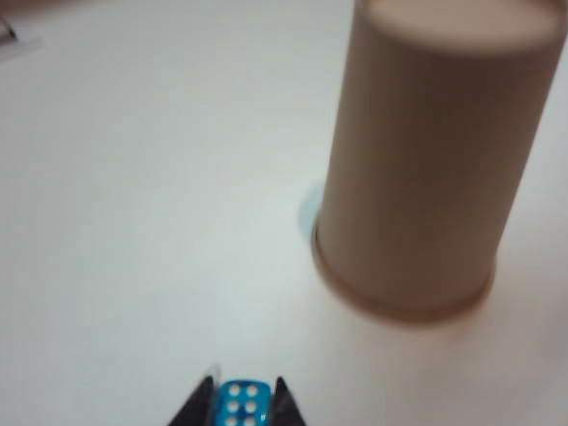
the tiny blue die @ (x=241, y=408) z distance from camera: 95 mm.
depth of the surface at (x=235, y=295): 170 mm.
depth at the surface at (x=334, y=411): 141 mm.
camera-to-surface at (x=335, y=110) distance: 249 mm.
depth of the surface at (x=78, y=138): 237 mm.
closer: the surface at (x=22, y=84) or the surface at (x=444, y=320): The surface at (x=444, y=320).
